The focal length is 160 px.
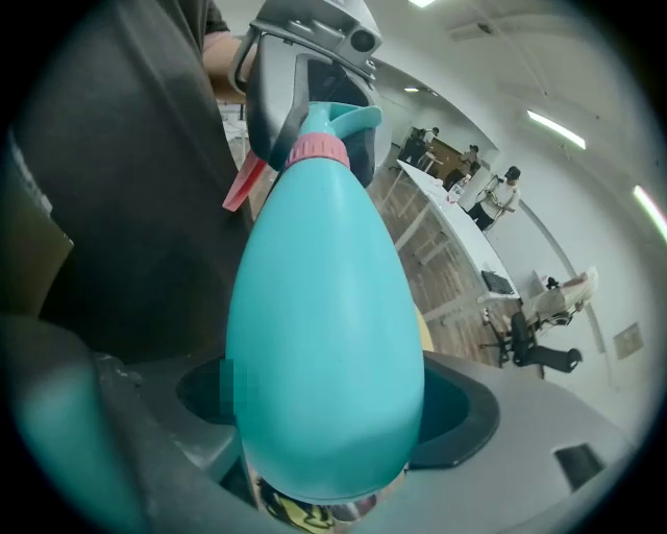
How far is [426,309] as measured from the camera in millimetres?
1571

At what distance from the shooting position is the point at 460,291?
6.270 ft

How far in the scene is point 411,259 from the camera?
1.97 meters

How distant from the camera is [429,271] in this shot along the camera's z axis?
1.94 metres

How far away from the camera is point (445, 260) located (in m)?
2.23

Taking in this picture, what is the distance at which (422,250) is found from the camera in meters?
2.03

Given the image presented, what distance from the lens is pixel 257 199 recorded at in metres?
1.79

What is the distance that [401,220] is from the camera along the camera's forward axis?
2.47 meters

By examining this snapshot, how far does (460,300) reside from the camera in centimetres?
86.7
